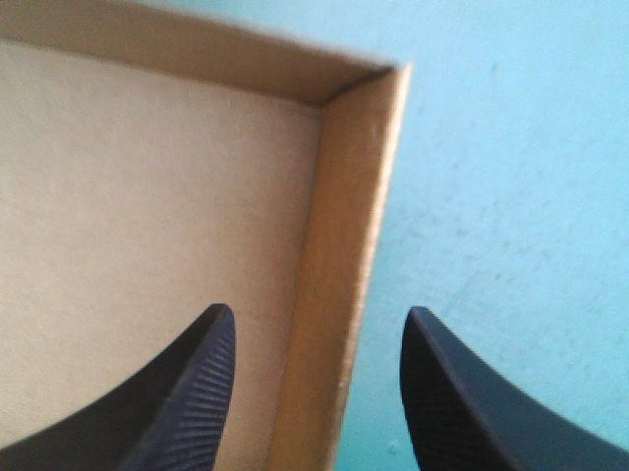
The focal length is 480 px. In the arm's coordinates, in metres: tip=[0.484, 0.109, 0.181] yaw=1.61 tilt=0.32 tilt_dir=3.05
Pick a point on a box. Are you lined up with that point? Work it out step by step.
Box: pixel (195, 162)
Where the gripper would land: (309, 290)
Offset right in the picture ≈ -0.048 m
Offset up in the picture ≈ 0.048 m
Picture right, in the arm's axes = (cos(yaw), sin(yaw)) = (cos(1.61), sin(1.61)) = (-0.039, 0.999)
Picture up, in the arm's axes = (-sin(yaw), cos(yaw)) = (-0.999, -0.039)
Move = offset right × picture right + offset up × picture up = -0.048 × (-0.039, 0.999) + 0.048 × (-0.999, -0.039) = (-0.046, -0.050) m
Goal = tip + move = (0.484, 0.109) + (-0.046, -0.050) = (0.438, 0.059) m
Distance to move = √((-0.046)² + (-0.050)²) = 0.068 m
Lined up (within 0.02 m)? 0.068 ≥ 0.02, so no
